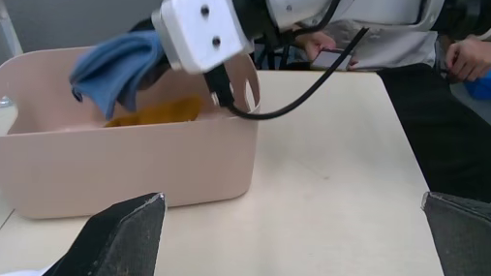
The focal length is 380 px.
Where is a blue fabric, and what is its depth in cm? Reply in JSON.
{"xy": [107, 76], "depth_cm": 31.3}
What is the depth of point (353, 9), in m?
0.263
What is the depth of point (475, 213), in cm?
7.7
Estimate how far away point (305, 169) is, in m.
0.414
